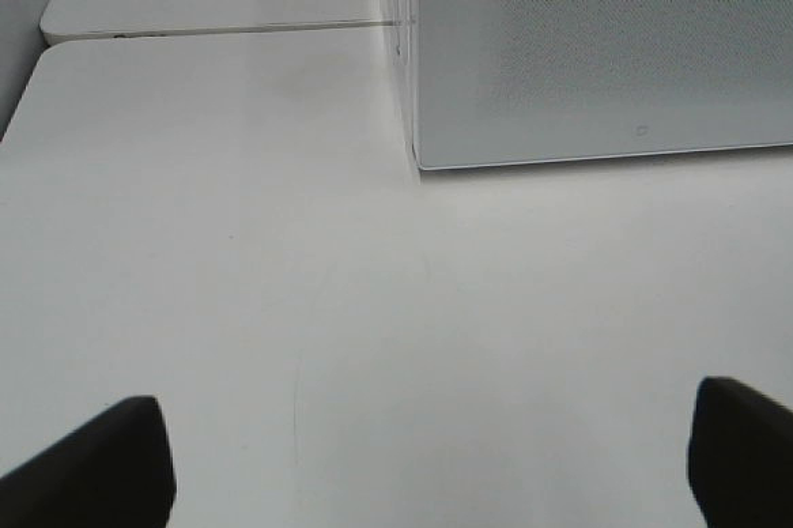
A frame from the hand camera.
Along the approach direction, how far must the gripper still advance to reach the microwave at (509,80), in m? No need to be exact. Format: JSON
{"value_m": 0.38}

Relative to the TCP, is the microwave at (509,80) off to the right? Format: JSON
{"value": true}

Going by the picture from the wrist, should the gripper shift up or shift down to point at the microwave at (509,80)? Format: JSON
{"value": "up"}

